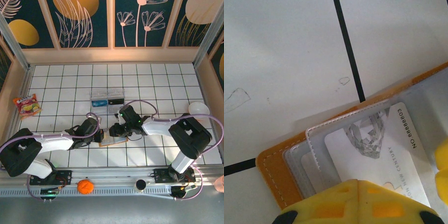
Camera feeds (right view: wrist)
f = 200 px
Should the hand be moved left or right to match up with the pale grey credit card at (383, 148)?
right
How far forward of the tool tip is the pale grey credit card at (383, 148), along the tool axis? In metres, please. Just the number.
0.019
